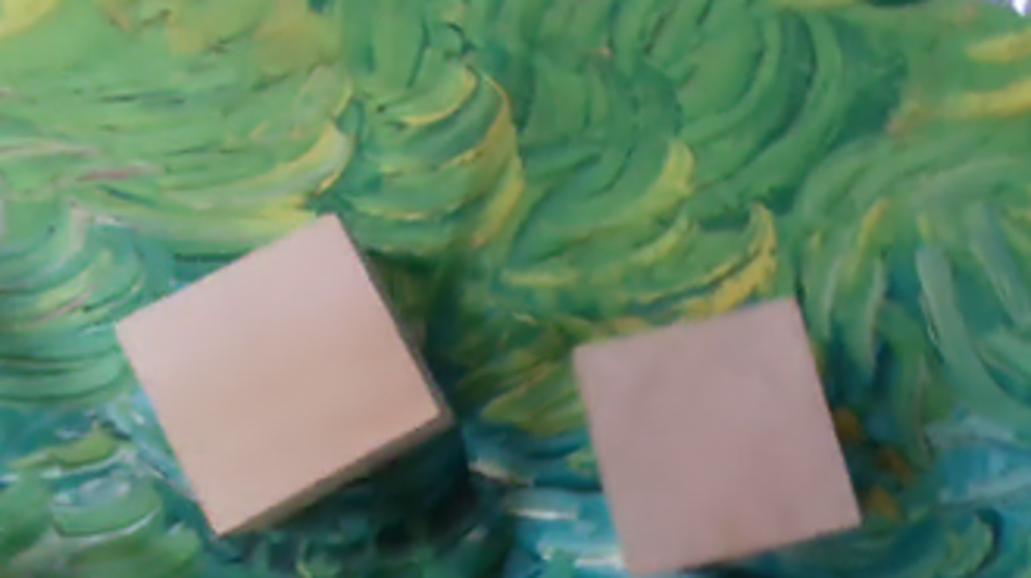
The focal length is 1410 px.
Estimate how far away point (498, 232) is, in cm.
41.3
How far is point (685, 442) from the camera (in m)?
0.35
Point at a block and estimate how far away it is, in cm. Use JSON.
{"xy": [701, 392], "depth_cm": 34.8}
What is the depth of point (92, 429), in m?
0.40
